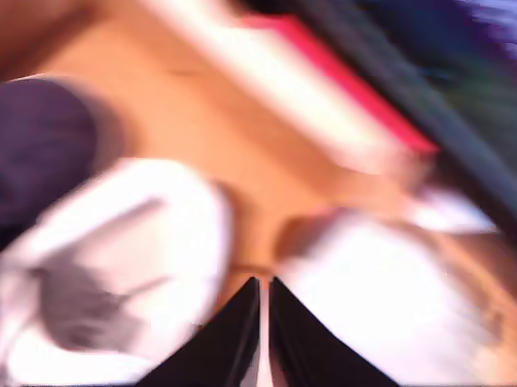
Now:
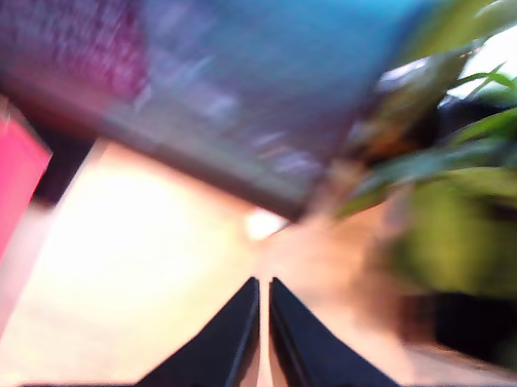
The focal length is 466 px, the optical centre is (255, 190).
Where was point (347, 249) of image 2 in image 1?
out of view
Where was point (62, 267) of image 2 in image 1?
hidden
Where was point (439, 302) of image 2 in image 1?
out of view
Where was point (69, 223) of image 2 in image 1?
[326, 278]
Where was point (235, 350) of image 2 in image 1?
on the gripper
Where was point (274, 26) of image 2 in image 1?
out of view
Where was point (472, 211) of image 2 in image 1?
out of view
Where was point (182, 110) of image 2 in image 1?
out of view
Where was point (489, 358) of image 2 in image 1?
out of view
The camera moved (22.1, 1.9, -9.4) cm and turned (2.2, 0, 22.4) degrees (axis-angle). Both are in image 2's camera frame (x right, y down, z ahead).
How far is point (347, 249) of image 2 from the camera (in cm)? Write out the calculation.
Same point in image 1: out of view, so can't triangulate
Depth by eye ≈ 41.0 cm
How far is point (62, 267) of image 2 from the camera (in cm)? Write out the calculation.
Same point in image 1: hidden, so can't triangulate
Depth by eye ≈ 37.9 cm
